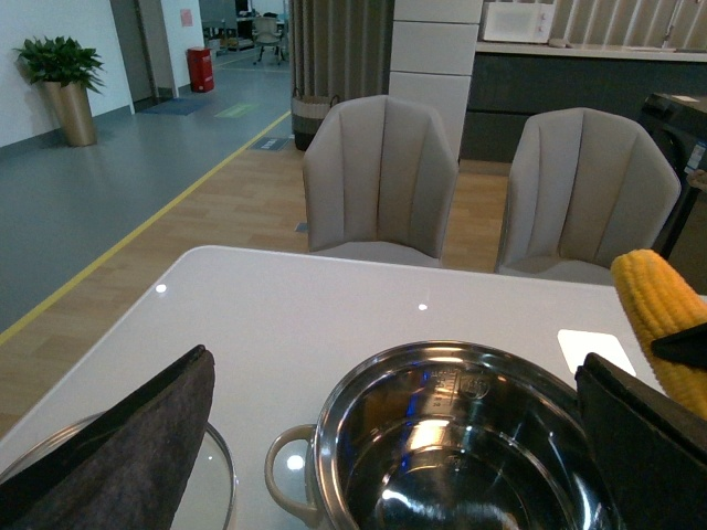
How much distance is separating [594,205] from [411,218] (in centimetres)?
56.1

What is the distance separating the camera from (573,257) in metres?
1.425

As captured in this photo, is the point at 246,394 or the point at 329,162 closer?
the point at 246,394

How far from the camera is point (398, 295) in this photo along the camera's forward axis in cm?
75.1

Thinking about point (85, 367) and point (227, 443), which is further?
point (85, 367)

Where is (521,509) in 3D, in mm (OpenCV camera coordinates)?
(147, 207, 378)

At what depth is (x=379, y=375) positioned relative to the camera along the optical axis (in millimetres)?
395

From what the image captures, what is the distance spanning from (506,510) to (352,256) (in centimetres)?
111.5

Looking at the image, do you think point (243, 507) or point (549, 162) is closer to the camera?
point (243, 507)

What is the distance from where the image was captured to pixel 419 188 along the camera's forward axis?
141.0 cm

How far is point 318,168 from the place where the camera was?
1369mm

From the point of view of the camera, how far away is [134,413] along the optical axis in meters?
0.075

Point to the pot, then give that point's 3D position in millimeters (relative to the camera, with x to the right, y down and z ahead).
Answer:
(330, 441), at (-16, 131, 338)

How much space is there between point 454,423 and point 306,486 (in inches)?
6.50

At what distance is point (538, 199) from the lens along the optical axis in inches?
52.61

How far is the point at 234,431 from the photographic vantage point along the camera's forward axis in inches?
19.78

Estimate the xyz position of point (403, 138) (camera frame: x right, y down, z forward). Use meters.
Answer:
(0.165, -0.420, 1.402)

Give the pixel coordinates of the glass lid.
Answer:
(220, 474)

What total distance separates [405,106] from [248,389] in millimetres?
1110
